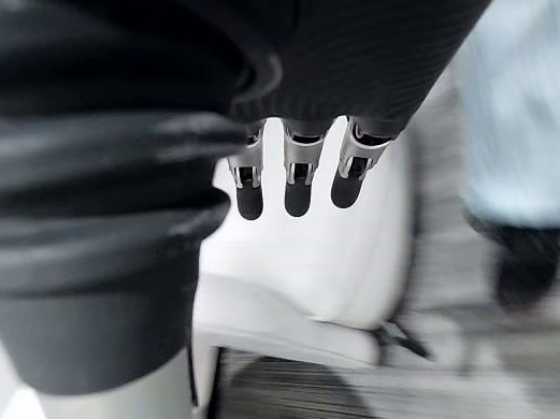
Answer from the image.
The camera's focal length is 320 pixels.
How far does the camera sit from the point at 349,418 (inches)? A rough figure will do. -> 26 inches
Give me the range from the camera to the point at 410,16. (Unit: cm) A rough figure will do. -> 6 centimeters
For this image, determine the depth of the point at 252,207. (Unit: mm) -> 168 millimeters
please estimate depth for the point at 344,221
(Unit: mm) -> 430 millimeters
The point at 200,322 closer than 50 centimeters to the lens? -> Yes
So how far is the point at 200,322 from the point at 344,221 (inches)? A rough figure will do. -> 9 inches
